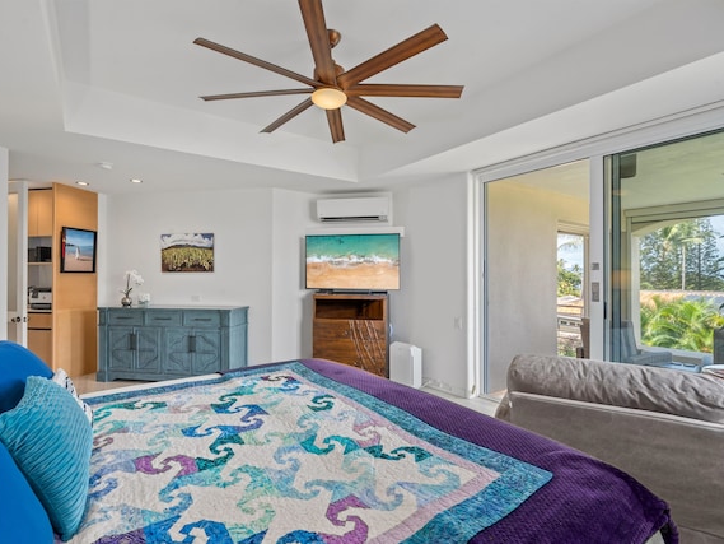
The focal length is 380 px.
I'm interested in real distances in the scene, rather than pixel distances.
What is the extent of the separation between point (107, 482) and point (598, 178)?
11.3ft

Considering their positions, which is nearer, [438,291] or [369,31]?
[369,31]

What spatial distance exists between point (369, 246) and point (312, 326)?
3.91ft

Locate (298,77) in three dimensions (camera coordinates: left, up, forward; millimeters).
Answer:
(321, 976, 1917)

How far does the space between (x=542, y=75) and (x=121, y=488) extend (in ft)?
10.0

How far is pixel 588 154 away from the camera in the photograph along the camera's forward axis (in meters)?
3.08

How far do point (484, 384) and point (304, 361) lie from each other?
2424 millimetres

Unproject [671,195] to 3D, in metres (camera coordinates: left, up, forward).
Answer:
(-2.09, 0.52, 2.70)

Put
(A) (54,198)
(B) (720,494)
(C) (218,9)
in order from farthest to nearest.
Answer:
(A) (54,198) > (C) (218,9) > (B) (720,494)

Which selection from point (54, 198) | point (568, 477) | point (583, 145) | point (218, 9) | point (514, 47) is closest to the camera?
point (568, 477)

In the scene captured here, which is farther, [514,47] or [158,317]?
[158,317]

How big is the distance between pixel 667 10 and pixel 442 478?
99.2 inches

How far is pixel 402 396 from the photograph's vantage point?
5.70 feet

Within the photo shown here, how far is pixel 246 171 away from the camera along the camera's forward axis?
3.90 metres

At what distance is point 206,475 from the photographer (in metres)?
1.08

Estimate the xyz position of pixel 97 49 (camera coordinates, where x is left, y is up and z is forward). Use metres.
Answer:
(1.62, 1.36, 2.29)

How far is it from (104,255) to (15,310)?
116 centimetres

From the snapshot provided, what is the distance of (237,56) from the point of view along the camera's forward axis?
69.5 inches

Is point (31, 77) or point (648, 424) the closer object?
point (648, 424)

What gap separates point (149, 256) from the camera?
488cm

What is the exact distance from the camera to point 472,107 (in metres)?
3.08

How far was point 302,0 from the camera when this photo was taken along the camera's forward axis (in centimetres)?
146

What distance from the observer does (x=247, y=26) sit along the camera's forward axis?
214cm
